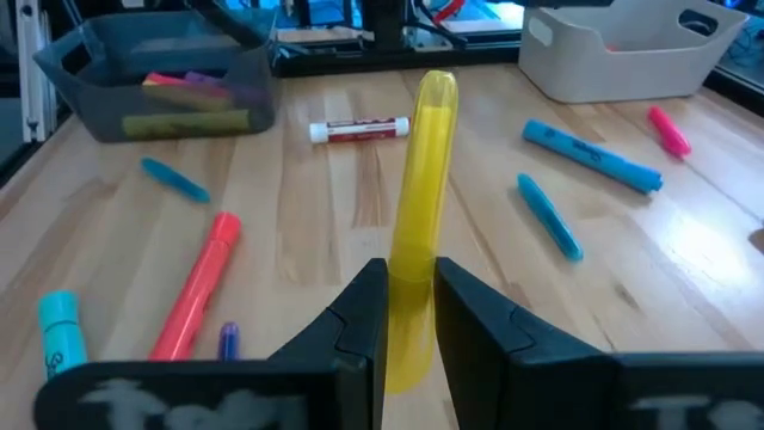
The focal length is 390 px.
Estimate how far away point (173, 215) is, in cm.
29.7
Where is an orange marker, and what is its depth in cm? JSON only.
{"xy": [173, 346], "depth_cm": 20.2}
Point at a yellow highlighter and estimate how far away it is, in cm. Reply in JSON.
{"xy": [427, 155], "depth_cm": 9.8}
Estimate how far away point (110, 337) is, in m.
0.220
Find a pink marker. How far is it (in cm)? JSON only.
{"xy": [675, 143], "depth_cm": 35.1}
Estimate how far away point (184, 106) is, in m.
0.354
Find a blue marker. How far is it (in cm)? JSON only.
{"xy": [627, 172], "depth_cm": 31.2}
